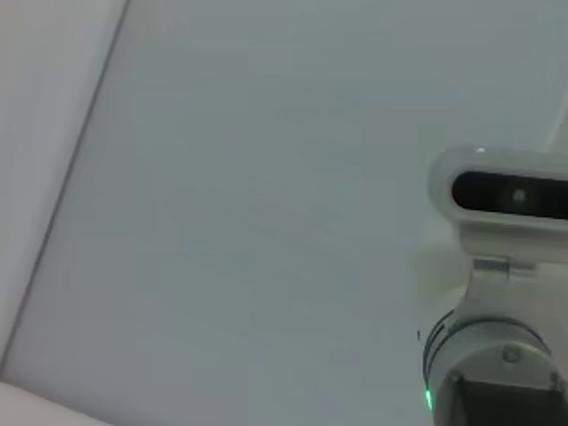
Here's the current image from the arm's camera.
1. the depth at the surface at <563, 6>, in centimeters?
90.6 centimeters.
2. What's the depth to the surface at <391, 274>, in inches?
36.5 inches.
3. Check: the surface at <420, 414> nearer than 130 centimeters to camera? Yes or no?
Yes.
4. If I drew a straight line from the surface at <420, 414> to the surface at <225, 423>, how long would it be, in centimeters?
17.0 centimeters.
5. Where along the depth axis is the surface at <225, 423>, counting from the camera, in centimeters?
94.7 centimeters.
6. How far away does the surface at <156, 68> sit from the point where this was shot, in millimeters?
955 millimeters.
